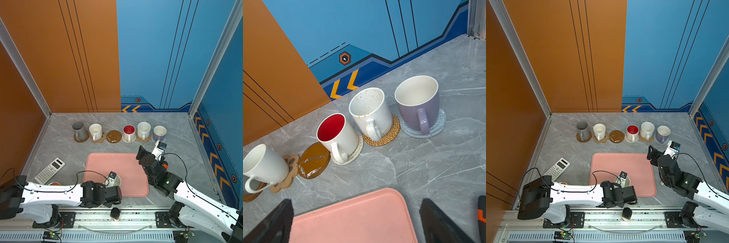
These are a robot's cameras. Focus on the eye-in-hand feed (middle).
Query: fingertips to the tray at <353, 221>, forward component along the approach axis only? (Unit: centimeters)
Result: 11 cm
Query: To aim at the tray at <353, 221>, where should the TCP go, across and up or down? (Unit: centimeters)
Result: 1 cm to the left, 20 cm down
